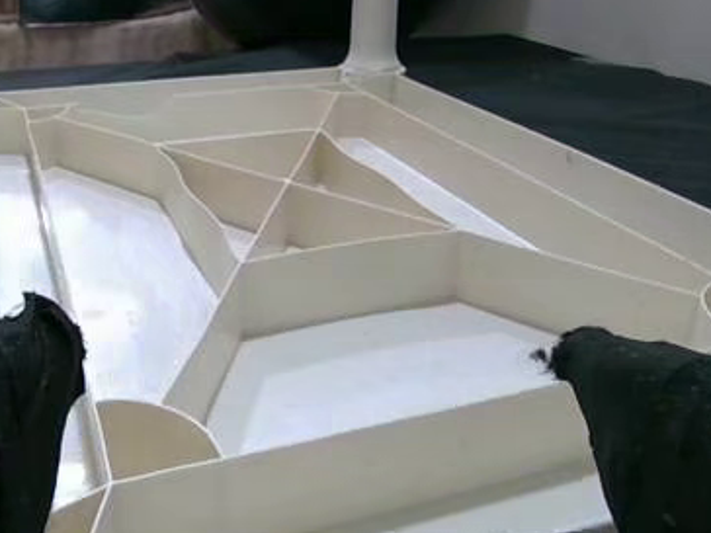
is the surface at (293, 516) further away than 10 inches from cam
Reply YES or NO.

NO

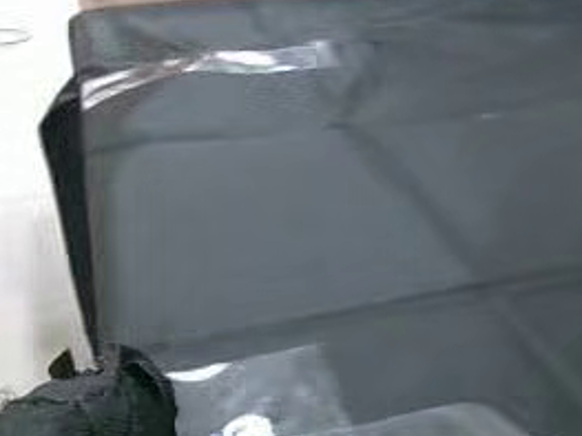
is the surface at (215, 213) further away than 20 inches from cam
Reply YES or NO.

NO

